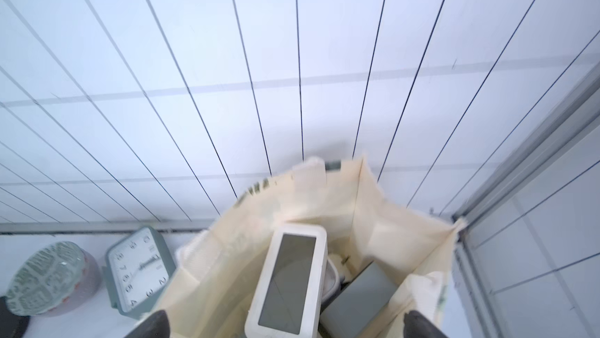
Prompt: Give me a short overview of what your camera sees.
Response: An open, cream-coloured bag holds a white device with a dark screen and a grey box-like item. To the left, an analog clock and a round patterned object sit on a white surface. Behind them is a white wall crossed by thin dark lines.

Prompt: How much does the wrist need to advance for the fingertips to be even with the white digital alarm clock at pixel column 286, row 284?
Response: 12.0 centimetres

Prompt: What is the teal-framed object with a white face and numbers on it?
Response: It is an analog clock.

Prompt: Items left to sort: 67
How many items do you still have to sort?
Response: I still have 67 items to sort.

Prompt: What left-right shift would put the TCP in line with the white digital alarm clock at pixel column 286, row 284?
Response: 0.2 centimetres left

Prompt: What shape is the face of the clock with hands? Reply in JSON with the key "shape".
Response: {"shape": "square"}

